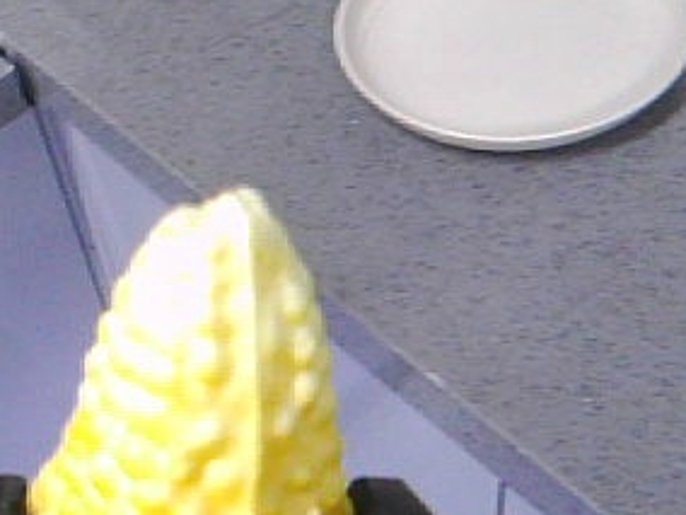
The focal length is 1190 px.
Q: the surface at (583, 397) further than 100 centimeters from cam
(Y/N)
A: N
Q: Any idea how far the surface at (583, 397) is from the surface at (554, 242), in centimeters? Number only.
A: 9.3
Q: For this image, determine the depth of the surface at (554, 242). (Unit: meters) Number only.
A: 0.626
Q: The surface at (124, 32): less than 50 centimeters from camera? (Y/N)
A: N
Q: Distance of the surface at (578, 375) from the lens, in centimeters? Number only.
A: 57.5
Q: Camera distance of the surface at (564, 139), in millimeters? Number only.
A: 649
